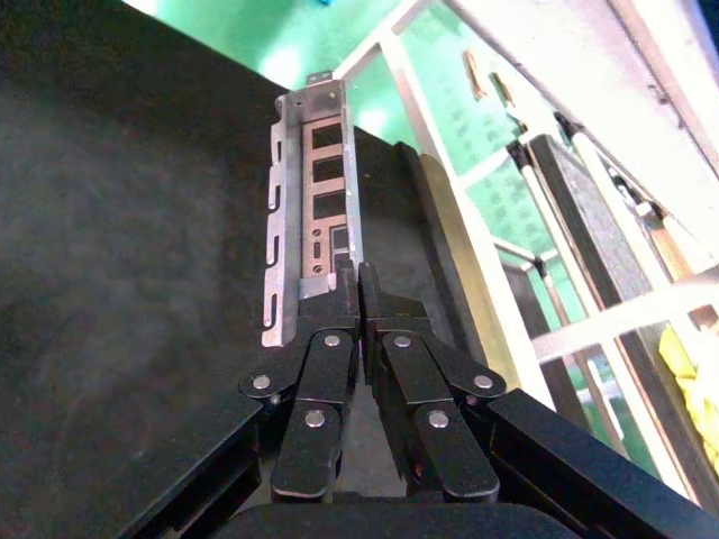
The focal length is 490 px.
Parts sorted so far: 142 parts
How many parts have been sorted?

142 parts

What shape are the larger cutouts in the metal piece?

They are roughly rectangular.

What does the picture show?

A black robotic gripper points at a long metal bracket with cutouts on a dark surface, with a pale frame and a green floor beyond.

How far does the camera sit from the point at (54, 293)? A rough figure will do.

about 161 mm

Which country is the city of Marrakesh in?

Marrakesh is in Morocco.

